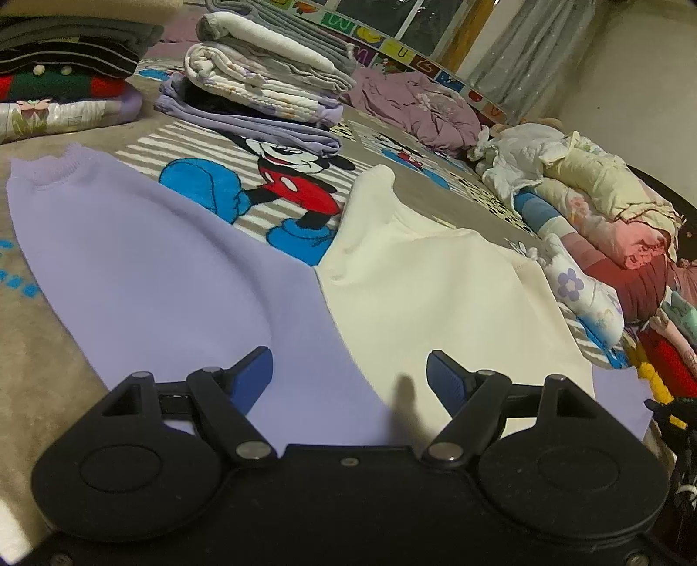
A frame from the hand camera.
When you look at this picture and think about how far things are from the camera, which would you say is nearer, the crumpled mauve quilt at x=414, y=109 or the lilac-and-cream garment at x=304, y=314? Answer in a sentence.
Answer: In the comparison between the crumpled mauve quilt at x=414, y=109 and the lilac-and-cream garment at x=304, y=314, the closer to the camera is the lilac-and-cream garment.
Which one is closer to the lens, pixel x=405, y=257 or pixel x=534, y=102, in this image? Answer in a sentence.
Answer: Between pixel x=405, y=257 and pixel x=534, y=102, the one that comes first in depth is pixel x=405, y=257.
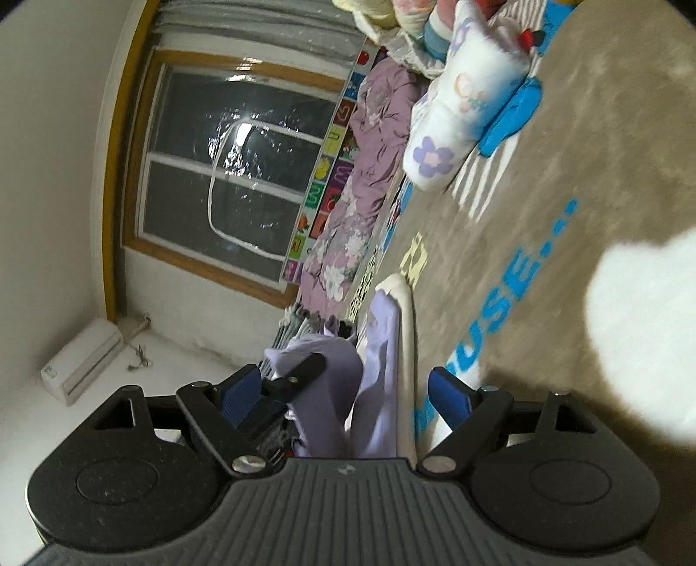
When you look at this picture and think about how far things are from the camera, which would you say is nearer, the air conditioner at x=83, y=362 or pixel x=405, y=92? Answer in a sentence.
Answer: In the comparison between the air conditioner at x=83, y=362 and pixel x=405, y=92, the closer to the camera is pixel x=405, y=92.
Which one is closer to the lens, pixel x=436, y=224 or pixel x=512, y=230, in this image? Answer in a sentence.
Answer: Between pixel x=436, y=224 and pixel x=512, y=230, the one that comes first in depth is pixel x=512, y=230.
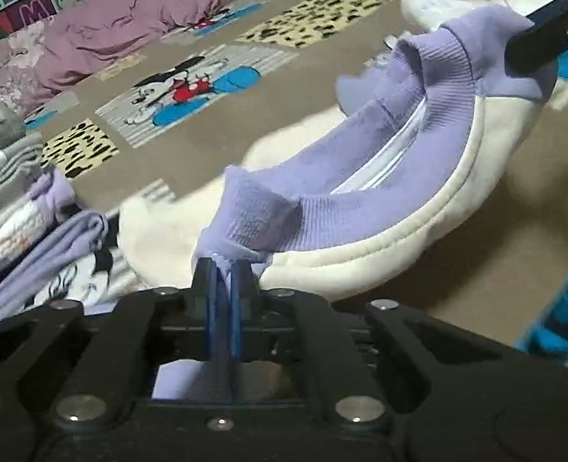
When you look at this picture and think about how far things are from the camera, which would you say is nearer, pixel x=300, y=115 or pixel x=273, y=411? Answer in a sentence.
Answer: In the comparison between pixel x=300, y=115 and pixel x=273, y=411, the closer to the camera is pixel x=273, y=411.
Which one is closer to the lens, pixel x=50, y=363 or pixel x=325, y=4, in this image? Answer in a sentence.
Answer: Between pixel x=50, y=363 and pixel x=325, y=4, the one that comes first in depth is pixel x=50, y=363.
